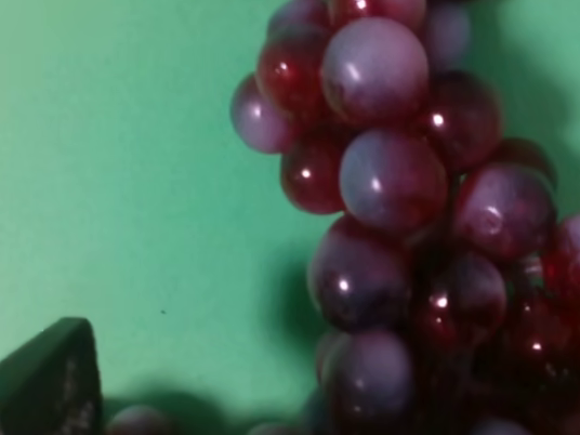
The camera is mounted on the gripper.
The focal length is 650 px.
TCP to the grapes at (392, 175), side/vertical/depth components?
Answer: 8 mm right, 33 mm up and 1 mm forward.
